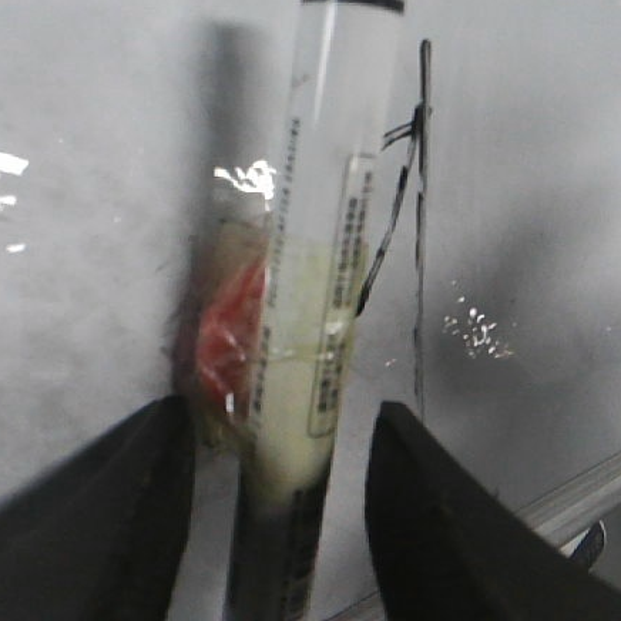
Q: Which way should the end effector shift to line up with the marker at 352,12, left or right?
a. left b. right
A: b
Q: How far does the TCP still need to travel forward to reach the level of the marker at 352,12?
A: 0.6 cm
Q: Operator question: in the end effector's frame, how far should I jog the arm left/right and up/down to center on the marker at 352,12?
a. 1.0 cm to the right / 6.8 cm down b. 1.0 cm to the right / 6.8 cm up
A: b
